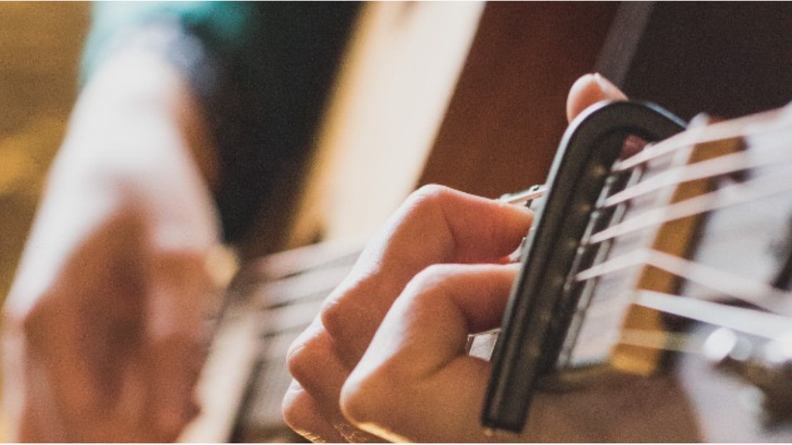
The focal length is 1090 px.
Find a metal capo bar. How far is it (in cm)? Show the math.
Location: (558, 251)
Endpoints: (491, 428), (619, 102)
Span in the image = sqrt((619 - 491)^2 + (428 - 102)^2) = 350 px
Real span: about 8.0 cm
Depth = focal length * real span / span in the image = 1090 * 8.0 / 350 = 24.9 cm
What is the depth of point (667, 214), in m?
0.257
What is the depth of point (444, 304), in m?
0.268
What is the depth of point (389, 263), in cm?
32.3
